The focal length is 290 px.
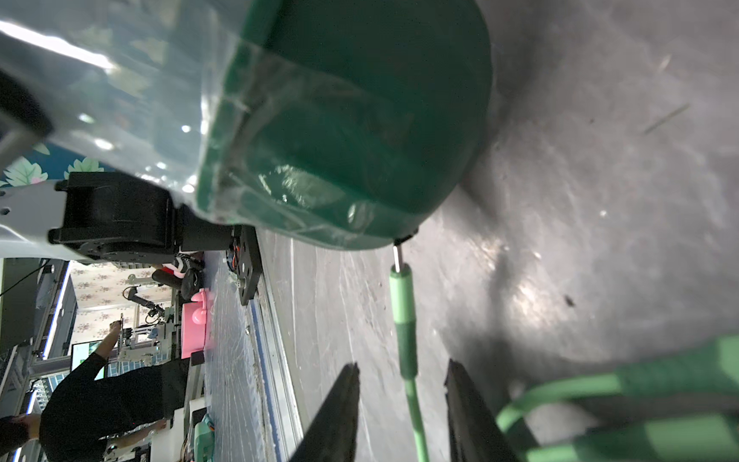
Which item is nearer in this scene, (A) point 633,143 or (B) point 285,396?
(A) point 633,143

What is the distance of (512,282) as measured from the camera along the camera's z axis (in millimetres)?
88

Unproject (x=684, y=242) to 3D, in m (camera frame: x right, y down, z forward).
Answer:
(0.066, 0.002, 0.055)

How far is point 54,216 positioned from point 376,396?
1.086 feet

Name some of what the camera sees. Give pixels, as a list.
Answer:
- green cable (408, 348)

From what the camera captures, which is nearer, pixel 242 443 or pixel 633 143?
pixel 633 143

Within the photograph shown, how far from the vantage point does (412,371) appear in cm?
9.3

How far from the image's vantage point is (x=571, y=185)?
73mm

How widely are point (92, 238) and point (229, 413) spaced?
0.321 meters

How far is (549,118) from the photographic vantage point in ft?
0.251

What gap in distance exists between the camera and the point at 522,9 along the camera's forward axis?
82 mm

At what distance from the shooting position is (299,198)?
0.062 metres

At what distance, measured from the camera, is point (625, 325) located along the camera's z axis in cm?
6.4

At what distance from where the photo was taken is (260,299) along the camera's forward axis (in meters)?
0.342

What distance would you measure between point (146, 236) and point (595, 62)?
0.387 metres

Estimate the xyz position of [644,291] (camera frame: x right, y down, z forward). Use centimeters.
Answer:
(6.3, 1.3, 6.1)

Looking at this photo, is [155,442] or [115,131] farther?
[155,442]
